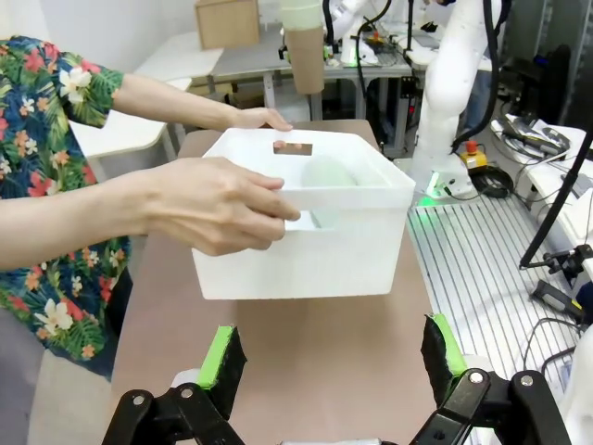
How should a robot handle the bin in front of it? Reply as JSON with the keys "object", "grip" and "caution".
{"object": "white bin", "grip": "hold it by the rim or a handle cutout", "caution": "wait until the person's hands are clear, and keep it level so the contents don't shift"}
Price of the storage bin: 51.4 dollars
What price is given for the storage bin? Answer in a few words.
51.4 dollars
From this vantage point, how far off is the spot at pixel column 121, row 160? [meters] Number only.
2.1
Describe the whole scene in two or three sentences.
A person in a dark floral shirt is holding a white open-topped bin with both hands over a brown tabletop. Two black gripper fingers with bright green pads reach in from the bottom of the view. Behind them is a cluttered workspace with white robot arms, cables, tables and a cardboard box.
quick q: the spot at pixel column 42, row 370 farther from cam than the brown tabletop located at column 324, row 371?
Yes
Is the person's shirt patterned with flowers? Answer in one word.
Yes
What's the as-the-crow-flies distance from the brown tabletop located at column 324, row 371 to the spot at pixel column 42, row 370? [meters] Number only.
1.7
